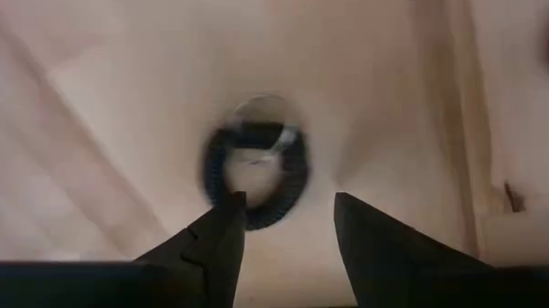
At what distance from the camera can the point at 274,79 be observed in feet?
0.325

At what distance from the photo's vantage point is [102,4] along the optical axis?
0.315 feet

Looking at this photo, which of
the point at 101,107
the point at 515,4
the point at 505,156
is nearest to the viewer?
the point at 515,4

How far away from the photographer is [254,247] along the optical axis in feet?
0.493

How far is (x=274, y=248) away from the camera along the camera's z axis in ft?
0.484

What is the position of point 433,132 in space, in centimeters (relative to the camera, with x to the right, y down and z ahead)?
(5.3, -0.7, 9.9)

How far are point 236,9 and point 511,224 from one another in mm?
126

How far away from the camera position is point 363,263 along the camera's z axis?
82mm

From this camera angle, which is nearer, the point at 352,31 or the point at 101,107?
the point at 352,31

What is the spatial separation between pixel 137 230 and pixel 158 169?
53 mm

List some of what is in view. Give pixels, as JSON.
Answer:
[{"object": "black band", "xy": [255, 173]}]

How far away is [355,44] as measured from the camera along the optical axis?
0.088 meters

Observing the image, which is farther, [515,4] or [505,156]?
[505,156]

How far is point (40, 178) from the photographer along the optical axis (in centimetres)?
15.5

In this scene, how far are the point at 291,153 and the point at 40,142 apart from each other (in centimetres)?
12.3

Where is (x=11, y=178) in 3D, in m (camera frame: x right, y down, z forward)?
(-0.148, 0.014, 0.160)

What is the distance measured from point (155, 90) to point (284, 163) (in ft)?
0.186

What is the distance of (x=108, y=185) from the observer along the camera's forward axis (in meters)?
0.147
